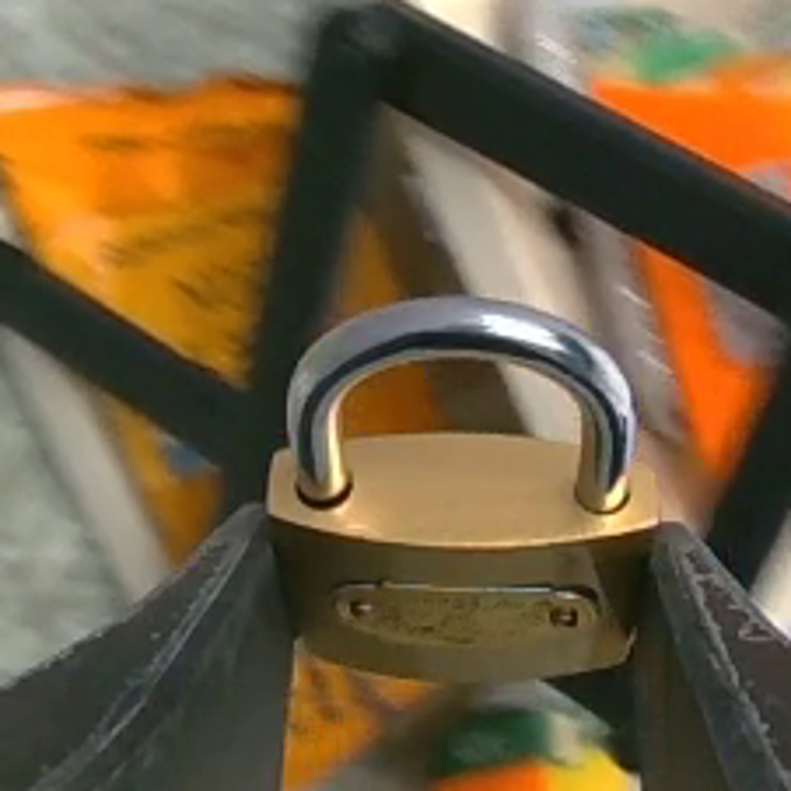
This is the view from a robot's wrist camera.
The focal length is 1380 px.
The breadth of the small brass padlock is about 3.8 cm.
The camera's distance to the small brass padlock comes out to 12.8 cm.
